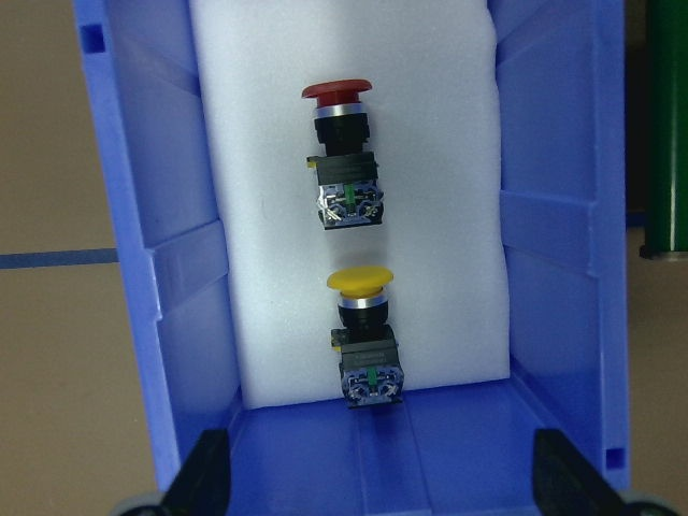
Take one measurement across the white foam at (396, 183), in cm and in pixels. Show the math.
True size ≈ 16.6 cm
Edge pixels: (219, 204), (498, 171)
Size in the image = sqrt((498 - 219)^2 + (204 - 171)^2) = 281 px
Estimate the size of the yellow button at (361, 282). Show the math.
True size ≈ 3.5 cm
Edge pixels: (327, 282), (389, 282)
Size in the image = 389 - 327 = 62 px
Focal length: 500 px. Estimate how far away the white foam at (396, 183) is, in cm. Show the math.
Depth = focal length * true size / size in the image = 500 * 16.6 / 281 = 29.5 cm
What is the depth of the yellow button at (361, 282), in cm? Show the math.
Depth = focal length * true size / size in the image = 500 * 3.5 / 62 = 28.2 cm
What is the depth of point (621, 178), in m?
0.191
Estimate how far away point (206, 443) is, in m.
0.134
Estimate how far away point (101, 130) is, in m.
0.189
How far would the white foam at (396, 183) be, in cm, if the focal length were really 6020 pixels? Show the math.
Depth = focal length * true size / size in the image = 6020 * 16.6 / 281 = 355.6 cm
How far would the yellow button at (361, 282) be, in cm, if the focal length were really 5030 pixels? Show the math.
Depth = focal length * true size / size in the image = 5030 * 3.5 / 62 = 284.0 cm
